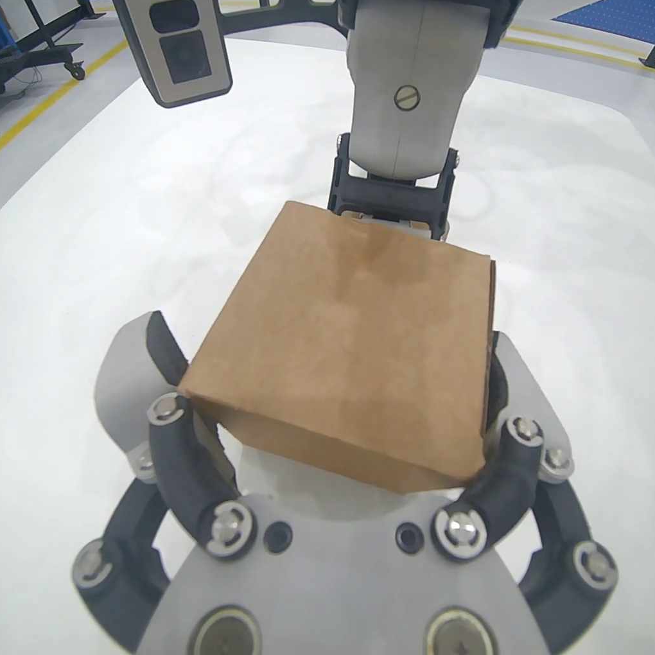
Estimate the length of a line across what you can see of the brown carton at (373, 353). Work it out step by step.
Real size ≈ 8.1 cm
Opposite edges: (223, 307), (485, 387)
Size in the image = sqrt((485 - 223)^2 + (387 - 307)^2) = 274 px
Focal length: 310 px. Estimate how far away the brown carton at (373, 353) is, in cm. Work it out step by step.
Distance from the camera = focal length * real size / size in the image = 310 * 8.1 / 274 = 9.2 cm
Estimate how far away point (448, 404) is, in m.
0.084
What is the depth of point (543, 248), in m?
0.231
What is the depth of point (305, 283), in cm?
9.7
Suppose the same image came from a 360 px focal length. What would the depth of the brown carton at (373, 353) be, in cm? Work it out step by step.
Distance from the camera = focal length * real size / size in the image = 360 * 8.1 / 274 = 10.6 cm
